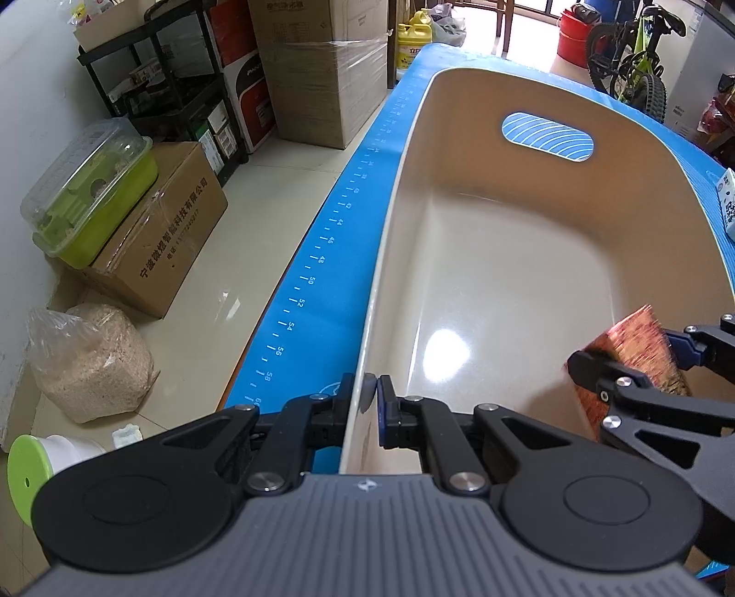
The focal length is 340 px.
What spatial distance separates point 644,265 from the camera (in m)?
0.20

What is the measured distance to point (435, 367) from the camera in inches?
8.14

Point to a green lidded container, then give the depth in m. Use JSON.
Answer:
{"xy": [92, 192], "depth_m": 0.501}

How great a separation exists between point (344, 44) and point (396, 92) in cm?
50.2

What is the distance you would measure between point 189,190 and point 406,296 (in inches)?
28.22

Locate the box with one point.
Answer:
[634,354]

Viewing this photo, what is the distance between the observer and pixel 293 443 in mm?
71

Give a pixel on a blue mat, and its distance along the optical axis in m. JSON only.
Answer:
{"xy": [322, 276], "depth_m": 0.248}

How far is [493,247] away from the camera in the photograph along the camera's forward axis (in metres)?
0.25

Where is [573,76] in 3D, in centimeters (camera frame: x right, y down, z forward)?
(108.5, -118.0, 126.9)

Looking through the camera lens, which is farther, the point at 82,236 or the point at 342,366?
the point at 82,236

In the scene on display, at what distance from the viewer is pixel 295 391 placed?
0.687 feet

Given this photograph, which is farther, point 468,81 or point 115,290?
point 115,290

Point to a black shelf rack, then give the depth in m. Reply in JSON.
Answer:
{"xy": [180, 116], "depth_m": 0.654}

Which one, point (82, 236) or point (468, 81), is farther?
point (82, 236)

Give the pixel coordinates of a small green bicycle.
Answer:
[634,54]

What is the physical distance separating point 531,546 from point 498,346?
18.4 centimetres

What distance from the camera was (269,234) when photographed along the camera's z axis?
831mm

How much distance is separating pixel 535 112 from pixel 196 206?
776 mm

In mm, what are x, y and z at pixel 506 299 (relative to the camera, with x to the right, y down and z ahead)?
(99, 0, 229)

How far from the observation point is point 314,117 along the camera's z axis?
0.90 metres

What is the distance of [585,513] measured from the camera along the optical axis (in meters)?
0.04
